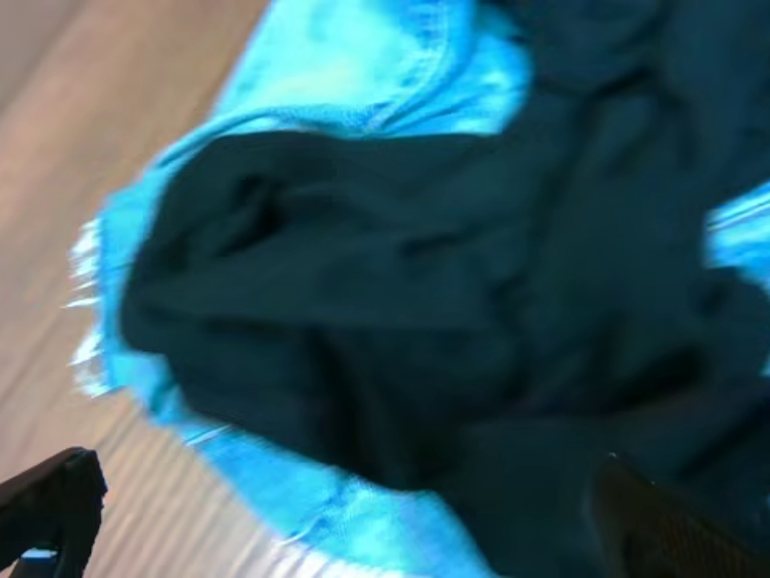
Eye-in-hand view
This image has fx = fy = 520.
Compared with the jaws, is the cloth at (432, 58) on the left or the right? right
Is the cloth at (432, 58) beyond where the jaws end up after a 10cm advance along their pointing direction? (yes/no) yes
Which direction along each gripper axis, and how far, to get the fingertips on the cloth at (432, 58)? 4.1cm right, 6.7cm up, 20.1cm forward
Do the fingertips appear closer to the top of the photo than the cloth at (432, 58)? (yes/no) no
